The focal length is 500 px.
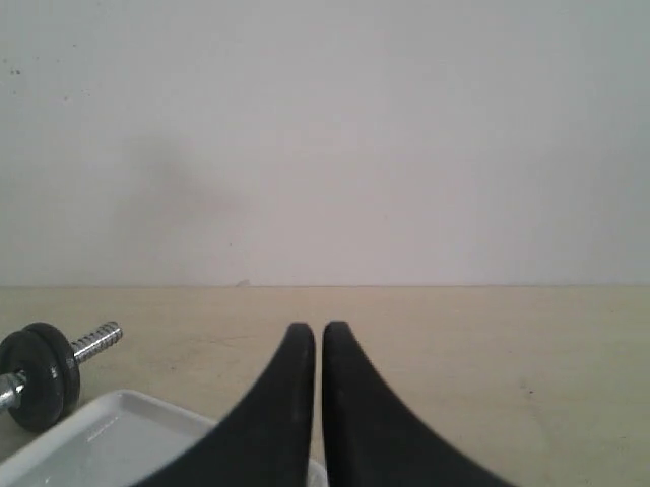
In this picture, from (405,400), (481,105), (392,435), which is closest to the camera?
(392,435)

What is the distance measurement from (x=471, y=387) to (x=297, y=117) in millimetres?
391

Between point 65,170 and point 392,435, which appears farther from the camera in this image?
point 65,170

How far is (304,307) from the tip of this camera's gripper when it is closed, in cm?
58.6

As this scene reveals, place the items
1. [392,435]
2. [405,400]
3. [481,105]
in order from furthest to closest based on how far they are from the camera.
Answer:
[481,105] → [405,400] → [392,435]

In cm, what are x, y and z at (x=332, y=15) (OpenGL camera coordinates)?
(1.1, 25.5, -61.8)

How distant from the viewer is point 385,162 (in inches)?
26.48

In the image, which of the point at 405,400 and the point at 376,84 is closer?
the point at 405,400

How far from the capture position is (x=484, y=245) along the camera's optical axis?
69.3 cm

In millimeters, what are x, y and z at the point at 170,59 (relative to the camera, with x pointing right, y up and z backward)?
(-202, 214, -660)

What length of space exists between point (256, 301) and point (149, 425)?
0.270m

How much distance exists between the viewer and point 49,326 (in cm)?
47.1

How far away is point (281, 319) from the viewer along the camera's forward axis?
672 mm

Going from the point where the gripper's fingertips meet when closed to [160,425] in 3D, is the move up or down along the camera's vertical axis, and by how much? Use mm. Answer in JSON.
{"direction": "down", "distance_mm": 160}

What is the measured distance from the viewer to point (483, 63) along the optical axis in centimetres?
61.8

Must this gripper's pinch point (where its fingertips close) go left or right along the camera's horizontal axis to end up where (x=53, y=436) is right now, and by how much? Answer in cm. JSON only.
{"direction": "left", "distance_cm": 24.6}

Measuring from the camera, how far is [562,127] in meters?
0.631

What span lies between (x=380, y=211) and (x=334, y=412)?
620mm

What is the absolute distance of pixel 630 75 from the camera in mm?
601

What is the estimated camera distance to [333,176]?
0.687 m

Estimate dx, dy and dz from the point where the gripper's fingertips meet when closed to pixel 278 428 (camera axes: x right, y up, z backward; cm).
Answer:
(-0.6, 0.2, 4.7)

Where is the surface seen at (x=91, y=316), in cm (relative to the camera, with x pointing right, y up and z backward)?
(-32.6, -13.1, -70.9)

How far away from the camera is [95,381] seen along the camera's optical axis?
1.809 feet

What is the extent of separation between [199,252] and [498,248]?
1.413ft

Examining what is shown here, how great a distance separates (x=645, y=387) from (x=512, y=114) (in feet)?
1.109

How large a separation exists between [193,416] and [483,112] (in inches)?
19.15

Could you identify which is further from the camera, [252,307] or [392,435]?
[252,307]
